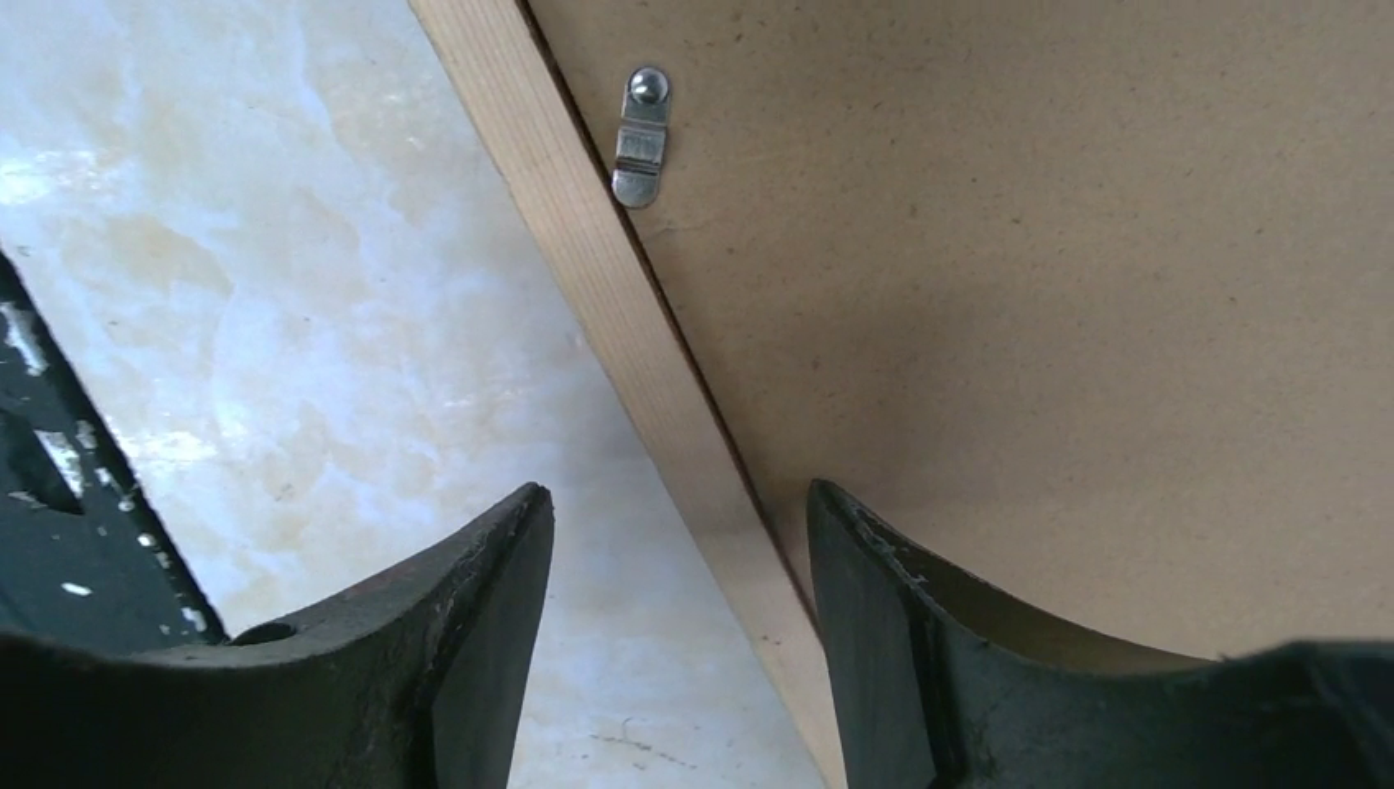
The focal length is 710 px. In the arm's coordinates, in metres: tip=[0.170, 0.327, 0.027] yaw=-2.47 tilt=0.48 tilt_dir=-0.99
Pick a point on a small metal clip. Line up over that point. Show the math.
Small metal clip: pixel (646, 89)
Going straight down, the gripper lands at: (678, 486)
Gap right in the image ≈ -0.005 m
Gap up in the image ≈ 0.078 m
Image right, in the arm's axes = (cos(yaw), sin(yaw)) = (cos(-2.47), sin(-2.47)) = (-0.783, -0.622)
Image up, in the arm's axes = (-sin(yaw), cos(yaw)) = (0.622, -0.783)
Move = gap right × image right + gap up × image up = -0.005 × (-0.783, -0.622) + 0.078 × (0.622, -0.783) = (0.052, -0.058) m
New position = tip + move = (0.170, 0.327) + (0.052, -0.058) = (0.222, 0.269) m
Length of the move = √(0.052² + (-0.058)²) = 0.078 m
Lined up before the move (within 0.02 m)? 0.078 ≥ 0.02, so no
